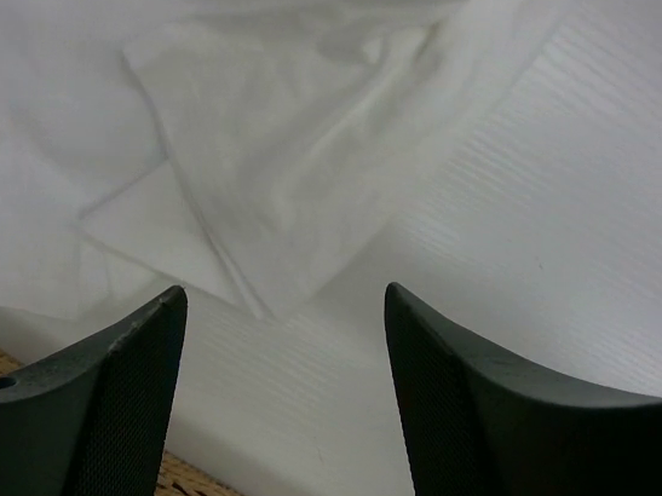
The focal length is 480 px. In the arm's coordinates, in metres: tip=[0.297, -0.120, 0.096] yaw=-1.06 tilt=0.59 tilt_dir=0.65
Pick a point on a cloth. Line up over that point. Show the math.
Cloth: pixel (305, 111)
Spot straight below the gripper: (300, 222)
Offset right in the image ~ 0.003 m
Offset up in the image ~ 0.052 m
Image right, in the arm's axes = (cos(yaw), sin(yaw)) = (cos(-1.06), sin(-1.06)) = (0.489, -0.872)
Image up, in the arm's axes = (-sin(yaw), cos(yaw)) = (0.872, 0.489)
Move = offset right * image right + offset up * image up = 0.003 * (0.489, -0.872) + 0.052 * (0.872, 0.489) = (0.047, 0.023) m
New position = tip + move = (0.297, -0.120) + (0.047, 0.023) = (0.344, -0.097) m
Length of the move = sqrt(0.047**2 + 0.023**2) = 0.052 m
Lined up to begin with (within 0.02 m)? 0.052 >= 0.02, so no
